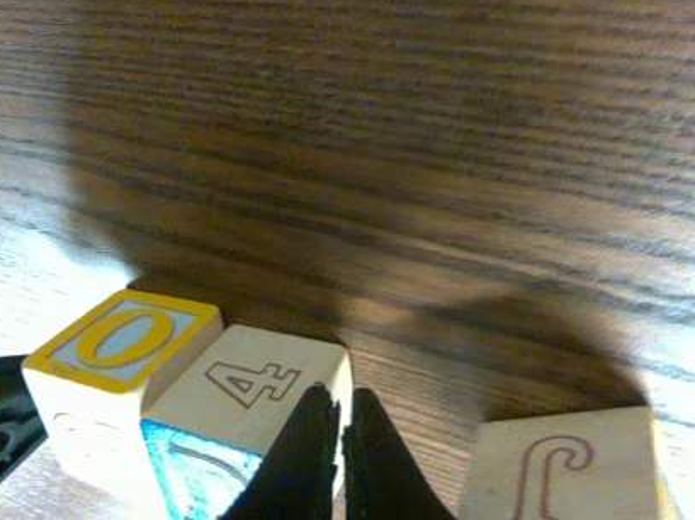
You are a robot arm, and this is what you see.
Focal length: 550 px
how far should the hand go to the side and up or down to be in front of the blue-topped block @ (203, 469)
Report lengths in mm. Roughly is fine. Count right and up as positive. Answer: (-23, -9)
From where this photo was taken, how far away is the blue-topped block @ (203, 469) in mm? Roughly is fine. Answer: 95
